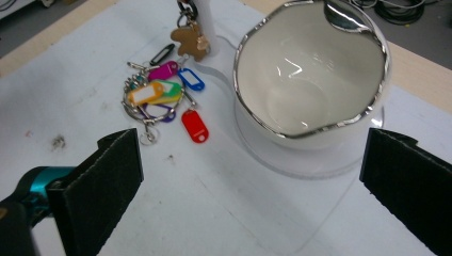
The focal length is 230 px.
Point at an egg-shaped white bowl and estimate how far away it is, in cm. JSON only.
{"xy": [312, 67], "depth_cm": 25.0}
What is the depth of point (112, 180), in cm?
7.2
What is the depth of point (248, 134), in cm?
25.7
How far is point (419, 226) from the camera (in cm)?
7.1
